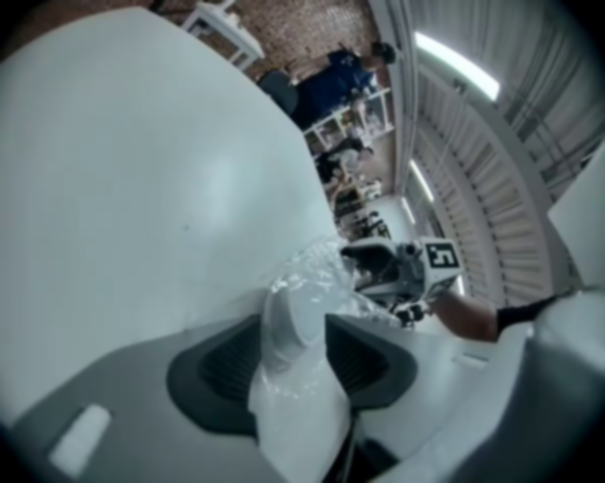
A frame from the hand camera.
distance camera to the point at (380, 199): 5.43 m
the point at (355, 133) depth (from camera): 2.64 m
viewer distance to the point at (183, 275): 0.09 m
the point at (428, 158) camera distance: 3.35 m
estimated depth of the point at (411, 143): 3.25 m
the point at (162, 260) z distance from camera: 0.08 m
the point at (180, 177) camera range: 0.10 m
